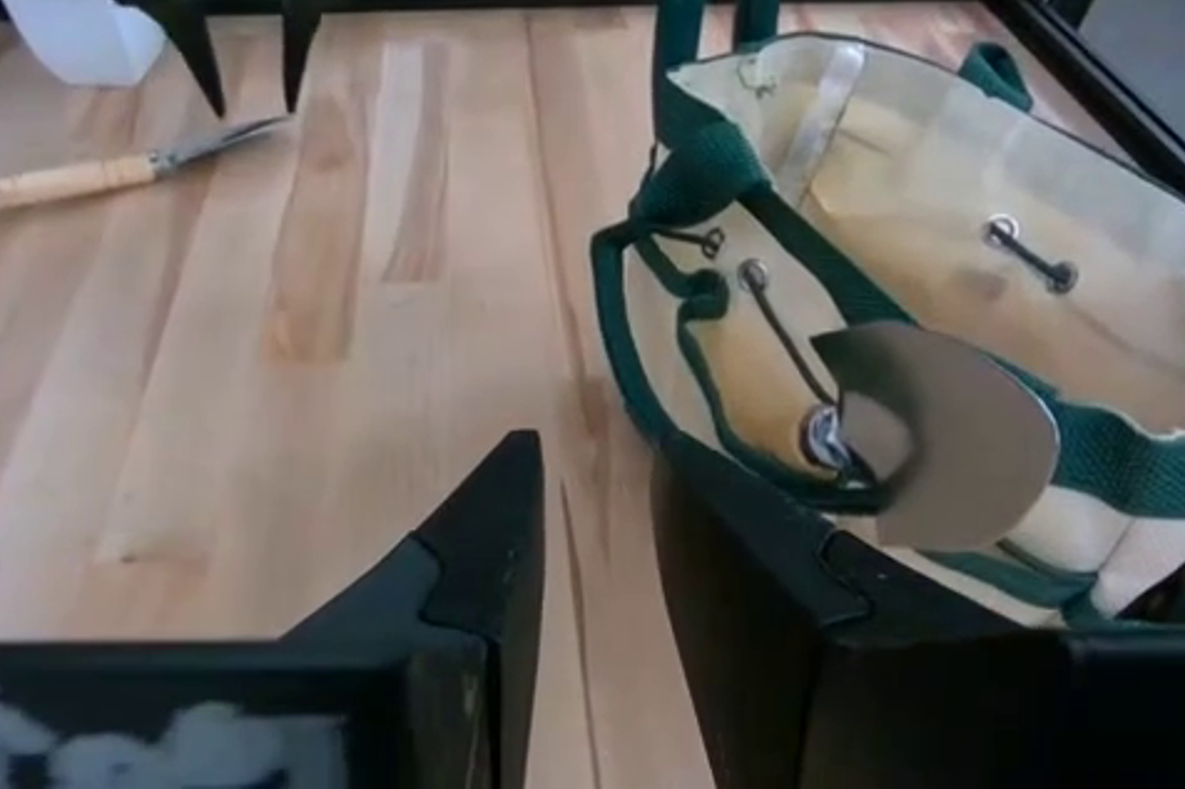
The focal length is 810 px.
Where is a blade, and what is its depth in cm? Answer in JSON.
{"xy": [952, 429], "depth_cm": 17.2}
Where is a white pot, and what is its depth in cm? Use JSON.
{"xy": [95, 38], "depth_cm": 47.5}
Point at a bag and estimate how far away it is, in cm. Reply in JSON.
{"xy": [857, 165], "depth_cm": 29.2}
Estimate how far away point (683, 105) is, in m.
0.241
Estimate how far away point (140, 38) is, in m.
0.495
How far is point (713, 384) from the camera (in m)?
0.232
